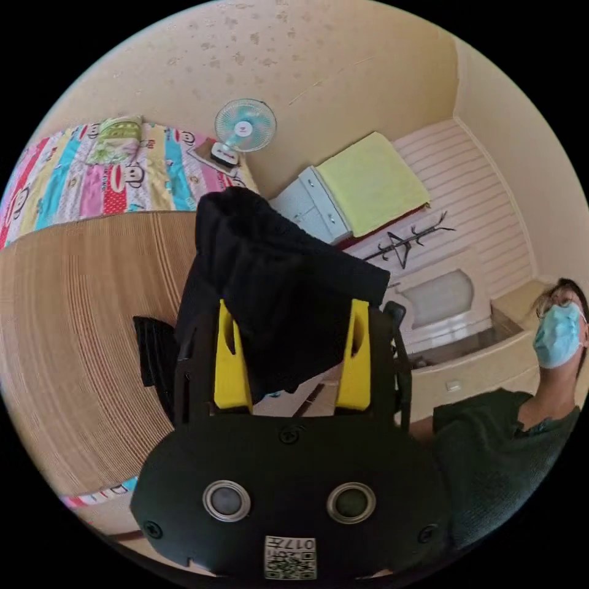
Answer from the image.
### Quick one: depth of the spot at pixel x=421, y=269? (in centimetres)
174.3

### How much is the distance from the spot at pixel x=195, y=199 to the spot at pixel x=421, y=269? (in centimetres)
224.1

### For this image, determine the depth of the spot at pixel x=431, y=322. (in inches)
72.3

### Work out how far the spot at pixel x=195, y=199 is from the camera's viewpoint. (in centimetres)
60.6

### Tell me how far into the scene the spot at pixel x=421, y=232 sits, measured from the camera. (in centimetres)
159.7

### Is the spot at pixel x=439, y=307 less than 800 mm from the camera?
no

